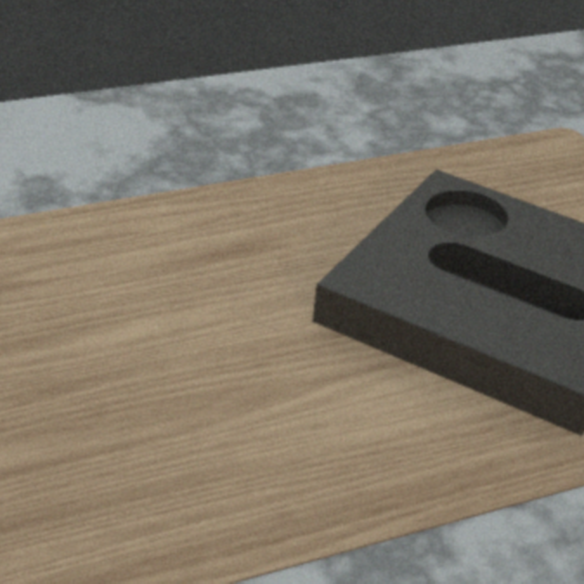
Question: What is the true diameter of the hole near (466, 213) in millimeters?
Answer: 49 mm.

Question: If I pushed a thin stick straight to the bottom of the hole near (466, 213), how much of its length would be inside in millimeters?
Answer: 10 mm.

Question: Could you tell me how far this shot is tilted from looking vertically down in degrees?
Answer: 53°.

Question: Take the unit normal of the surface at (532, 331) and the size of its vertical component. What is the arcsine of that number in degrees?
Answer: 90°.

